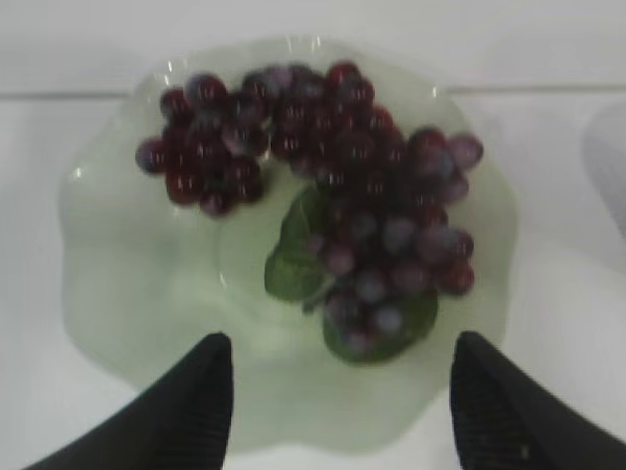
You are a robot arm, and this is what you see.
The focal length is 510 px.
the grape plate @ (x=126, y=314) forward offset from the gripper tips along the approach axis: 14.1 cm
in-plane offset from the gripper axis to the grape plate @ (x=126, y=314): left by 11.5 cm, down by 6.7 cm
